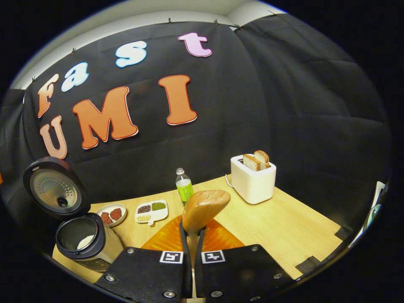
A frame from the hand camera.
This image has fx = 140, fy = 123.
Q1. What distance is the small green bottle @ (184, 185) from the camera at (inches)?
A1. 19.6in

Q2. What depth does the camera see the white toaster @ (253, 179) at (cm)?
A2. 43.8cm

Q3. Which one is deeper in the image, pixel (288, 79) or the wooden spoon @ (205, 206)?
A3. pixel (288, 79)

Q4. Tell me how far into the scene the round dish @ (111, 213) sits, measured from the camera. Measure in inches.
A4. 20.3in

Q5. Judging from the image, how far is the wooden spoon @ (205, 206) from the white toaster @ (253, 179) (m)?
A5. 0.390m

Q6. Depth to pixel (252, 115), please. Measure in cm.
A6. 76.9cm

